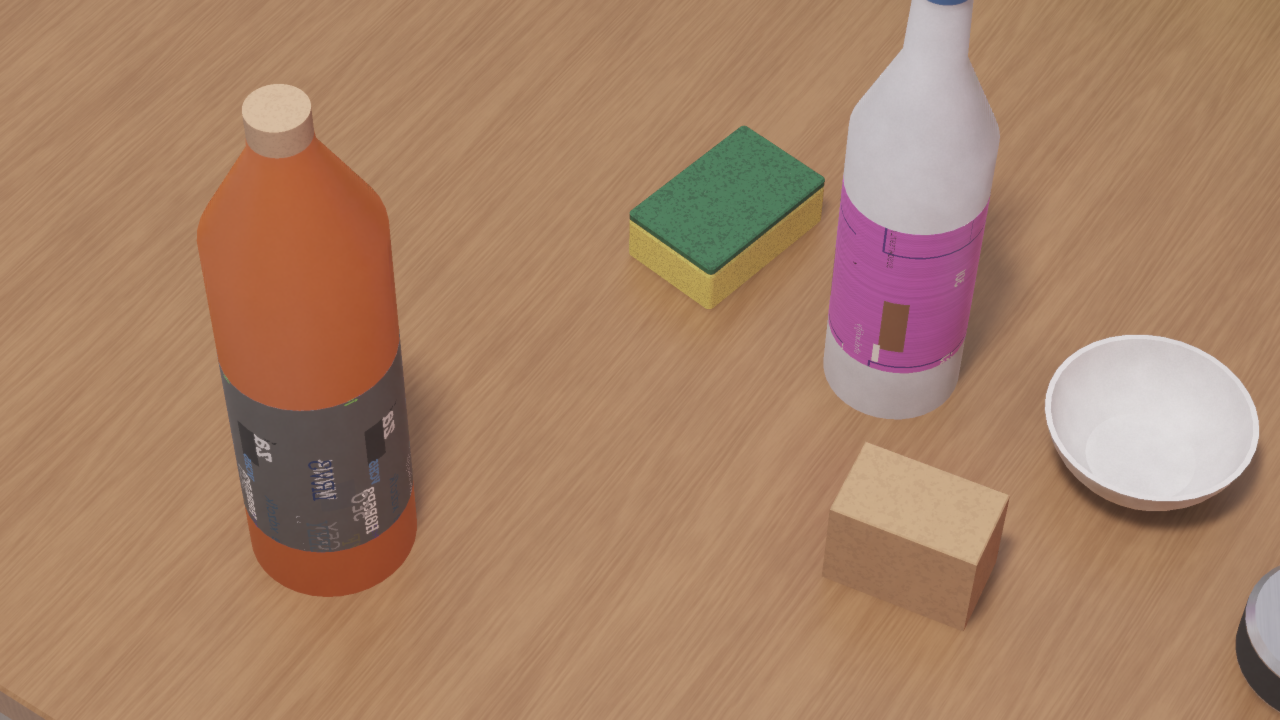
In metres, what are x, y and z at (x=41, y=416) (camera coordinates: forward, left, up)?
(1.378, 0.328, -0.031)

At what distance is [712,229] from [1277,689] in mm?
403

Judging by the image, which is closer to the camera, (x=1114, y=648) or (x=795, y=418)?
(x=1114, y=648)

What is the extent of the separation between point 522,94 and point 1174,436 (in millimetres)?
451

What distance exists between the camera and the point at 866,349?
1347 mm

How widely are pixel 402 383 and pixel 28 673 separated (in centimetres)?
24.5

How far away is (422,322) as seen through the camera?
1.424 metres

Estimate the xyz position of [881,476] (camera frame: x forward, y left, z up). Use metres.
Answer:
(1.283, -0.123, -0.059)

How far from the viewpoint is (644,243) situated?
1438mm

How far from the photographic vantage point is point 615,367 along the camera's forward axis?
1.405m

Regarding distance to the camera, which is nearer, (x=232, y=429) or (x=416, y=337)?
(x=232, y=429)

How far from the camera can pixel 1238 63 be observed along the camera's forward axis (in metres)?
1.569

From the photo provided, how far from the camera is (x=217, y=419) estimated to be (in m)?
1.378

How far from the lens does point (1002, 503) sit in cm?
127.3

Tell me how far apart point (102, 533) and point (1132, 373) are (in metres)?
0.563

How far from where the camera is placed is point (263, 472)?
1.233m
